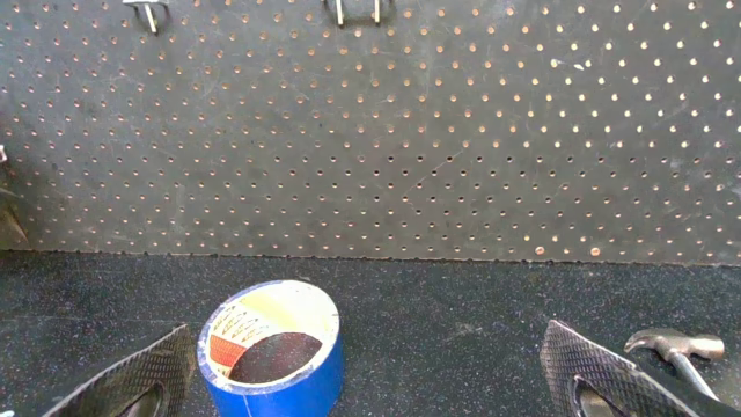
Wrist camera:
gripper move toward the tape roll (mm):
left: 78; down: 156; forward: 128
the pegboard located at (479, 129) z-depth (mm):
314
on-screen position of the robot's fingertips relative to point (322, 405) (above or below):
above
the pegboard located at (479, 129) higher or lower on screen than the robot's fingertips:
higher
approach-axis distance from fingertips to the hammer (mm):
116
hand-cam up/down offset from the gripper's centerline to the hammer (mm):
down: 131
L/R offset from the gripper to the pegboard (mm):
right: 88
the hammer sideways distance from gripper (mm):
right: 210
